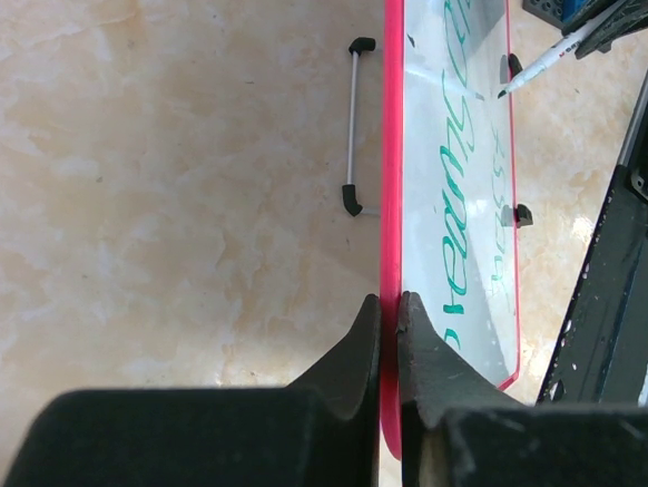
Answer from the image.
Lateral offset, tool tip to the marker seen at x=567, y=45 in centimetres? No need to be exact. -> right by 11
How far does the arm still need to advance before the fingertips are even with the marker seen at x=567, y=45 in centimetres? No need to be exact. Just the number. -> 22
